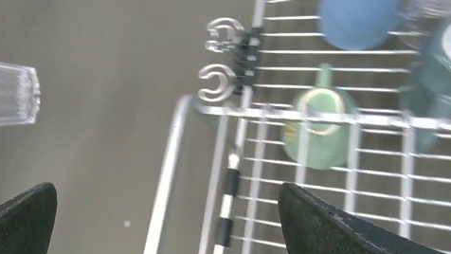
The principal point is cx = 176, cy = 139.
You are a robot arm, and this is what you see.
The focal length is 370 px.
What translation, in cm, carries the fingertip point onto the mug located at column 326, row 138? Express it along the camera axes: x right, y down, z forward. 15.4, -2.1, 22.2
